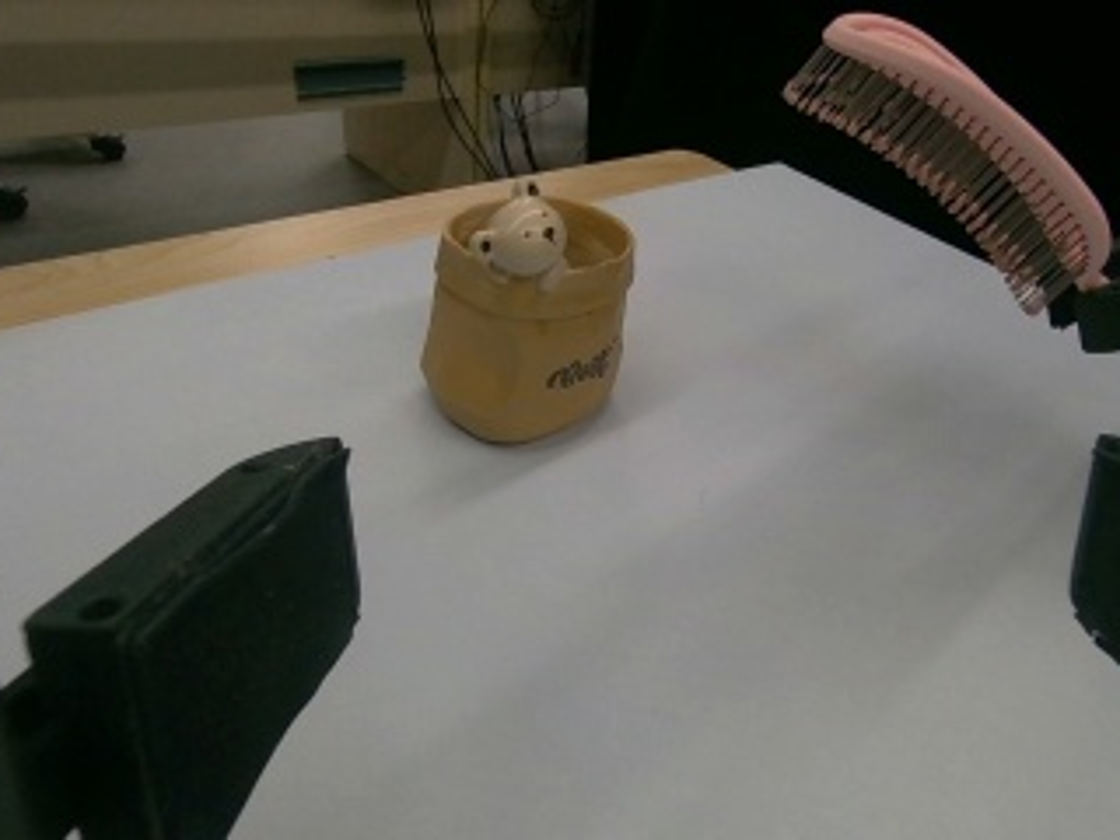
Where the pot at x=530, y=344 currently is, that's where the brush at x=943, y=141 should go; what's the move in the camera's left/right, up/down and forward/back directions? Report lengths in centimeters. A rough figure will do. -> 14 cm left, 6 cm down, 5 cm forward
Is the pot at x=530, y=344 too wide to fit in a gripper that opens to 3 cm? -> yes
